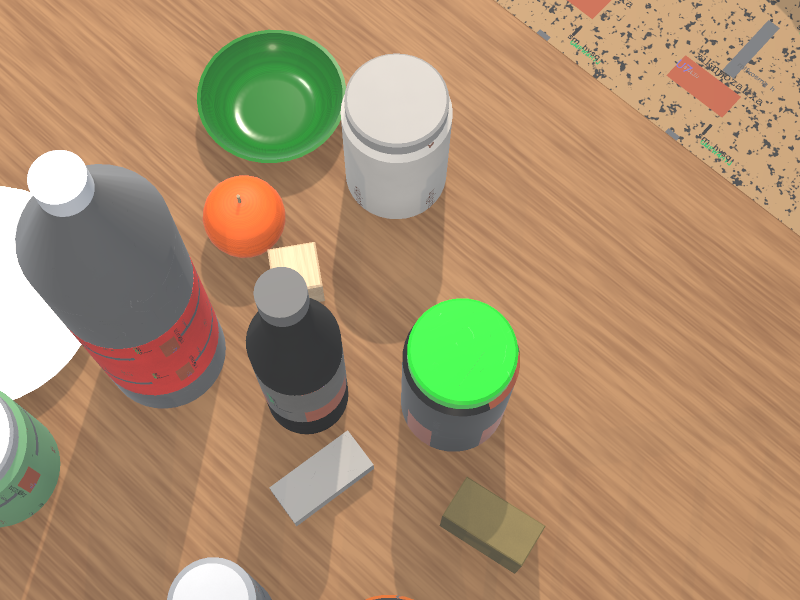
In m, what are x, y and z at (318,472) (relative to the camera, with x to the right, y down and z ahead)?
(-0.058, 0.122, 0.852)

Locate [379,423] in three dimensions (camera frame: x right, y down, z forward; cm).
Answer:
(-1.5, 9.0, 88.1)

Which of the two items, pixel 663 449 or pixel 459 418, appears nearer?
pixel 459 418

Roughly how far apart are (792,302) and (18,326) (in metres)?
0.583

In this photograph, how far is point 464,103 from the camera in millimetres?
965

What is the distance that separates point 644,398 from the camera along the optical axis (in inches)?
34.96

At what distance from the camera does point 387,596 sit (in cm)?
72.7

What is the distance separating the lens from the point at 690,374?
0.894 metres

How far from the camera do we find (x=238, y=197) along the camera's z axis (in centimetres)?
86.5

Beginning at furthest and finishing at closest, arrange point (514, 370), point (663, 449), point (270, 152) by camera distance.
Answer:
1. point (270, 152)
2. point (663, 449)
3. point (514, 370)

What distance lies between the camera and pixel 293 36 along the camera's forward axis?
0.955m

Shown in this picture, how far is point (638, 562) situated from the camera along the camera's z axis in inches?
33.46

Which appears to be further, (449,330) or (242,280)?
(242,280)

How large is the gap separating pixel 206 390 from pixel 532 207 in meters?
0.287

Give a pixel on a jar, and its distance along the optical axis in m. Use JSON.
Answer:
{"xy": [458, 374], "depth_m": 0.751}

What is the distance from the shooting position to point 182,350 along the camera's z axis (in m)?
0.785

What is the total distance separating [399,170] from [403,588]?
293 mm

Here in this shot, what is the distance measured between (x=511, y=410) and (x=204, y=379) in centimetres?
22.5
